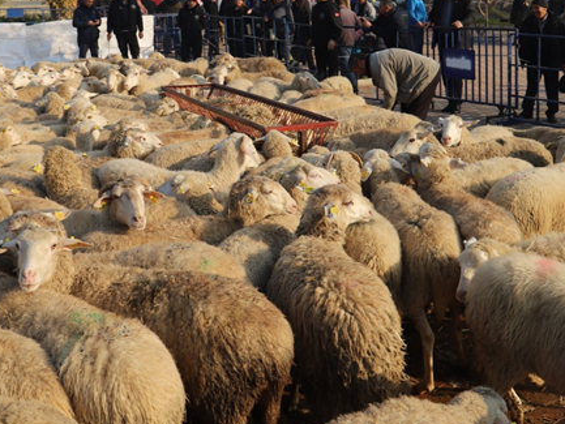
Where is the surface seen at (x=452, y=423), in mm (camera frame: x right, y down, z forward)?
(696, 869, 3339)

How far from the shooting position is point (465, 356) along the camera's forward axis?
4990 millimetres

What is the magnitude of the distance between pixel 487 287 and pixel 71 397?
7.49ft

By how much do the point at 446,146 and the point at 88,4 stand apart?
42.3 ft

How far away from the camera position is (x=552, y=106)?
1141 cm

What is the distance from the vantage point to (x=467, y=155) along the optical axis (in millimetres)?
7535

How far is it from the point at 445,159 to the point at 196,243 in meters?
2.48

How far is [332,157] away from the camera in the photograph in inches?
262

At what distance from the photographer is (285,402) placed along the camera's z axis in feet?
14.9

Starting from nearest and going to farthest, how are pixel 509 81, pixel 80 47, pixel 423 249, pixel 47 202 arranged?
pixel 423 249 → pixel 47 202 → pixel 509 81 → pixel 80 47

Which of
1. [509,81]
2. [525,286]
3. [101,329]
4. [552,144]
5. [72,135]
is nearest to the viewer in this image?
[101,329]

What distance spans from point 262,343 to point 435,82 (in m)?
6.74

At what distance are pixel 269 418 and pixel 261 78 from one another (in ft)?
29.9

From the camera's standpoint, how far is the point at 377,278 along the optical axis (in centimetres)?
439

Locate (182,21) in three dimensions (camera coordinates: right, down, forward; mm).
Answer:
(-2372, -4502, 18505)

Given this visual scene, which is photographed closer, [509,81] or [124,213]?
[124,213]

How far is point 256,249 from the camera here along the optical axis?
500 centimetres

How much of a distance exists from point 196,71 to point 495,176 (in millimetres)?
8713

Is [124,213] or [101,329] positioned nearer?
[101,329]

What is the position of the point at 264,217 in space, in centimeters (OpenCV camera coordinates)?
(-13, 4, 551)

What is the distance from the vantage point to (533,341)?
4.16 m

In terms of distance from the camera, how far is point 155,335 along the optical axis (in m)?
3.71

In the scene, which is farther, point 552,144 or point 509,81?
point 509,81
